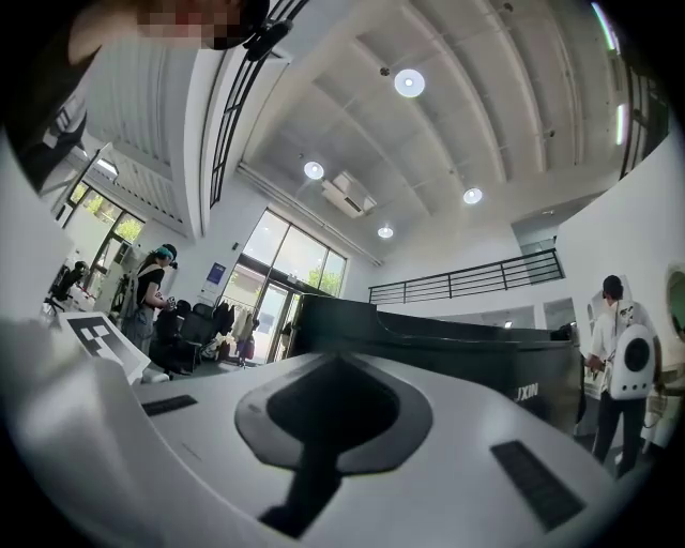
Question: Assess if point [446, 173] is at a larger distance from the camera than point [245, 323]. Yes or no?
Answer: Yes

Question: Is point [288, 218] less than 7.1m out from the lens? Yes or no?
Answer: Yes

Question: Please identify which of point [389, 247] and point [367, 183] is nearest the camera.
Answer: Point [367, 183]

